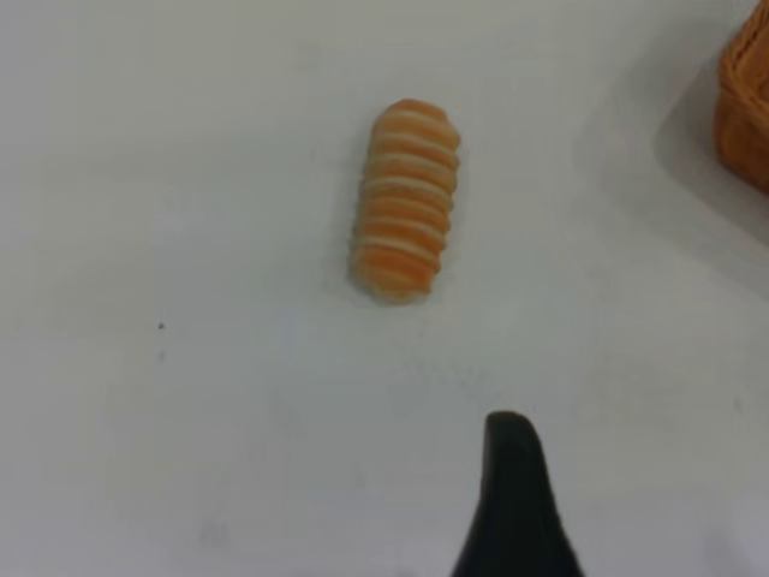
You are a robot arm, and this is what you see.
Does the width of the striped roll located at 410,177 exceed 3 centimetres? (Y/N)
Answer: Y
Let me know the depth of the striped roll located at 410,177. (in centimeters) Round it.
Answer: 49 centimetres
